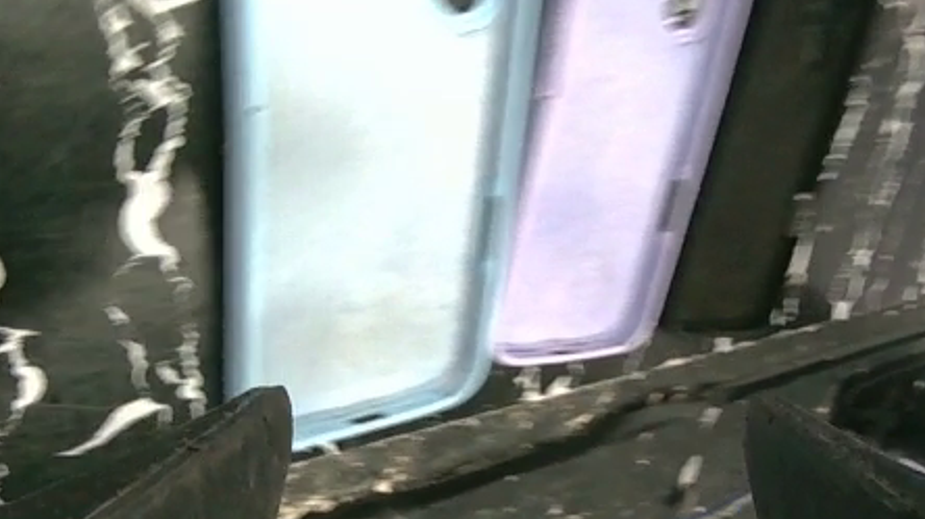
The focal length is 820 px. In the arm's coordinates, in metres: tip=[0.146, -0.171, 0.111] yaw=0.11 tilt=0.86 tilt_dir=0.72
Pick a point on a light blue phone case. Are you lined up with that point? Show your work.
Light blue phone case: pixel (378, 101)
Where the gripper would land if lowered vertically: (293, 283)
Offset right in the image: about 0.026 m
Offset up in the image: about 0.041 m
Image right, in the arm's axes = (cos(yaw), sin(yaw)) = (cos(0.11), sin(0.11)) = (0.994, 0.110)
Image up, in the arm's axes = (-sin(yaw), cos(yaw)) = (-0.110, 0.994)
Move = offset right * image right + offset up * image up = 0.026 * (0.994, 0.110) + 0.041 * (-0.110, 0.994) = (0.021, 0.044) m
New position = tip + move = (0.146, -0.171) + (0.021, 0.044) = (0.167, -0.127) m
Length of the move = sqrt(0.021^2 + 0.044^2) = 0.049 m
Lined up (within 0.02 m)? 0.049 >= 0.02, so no
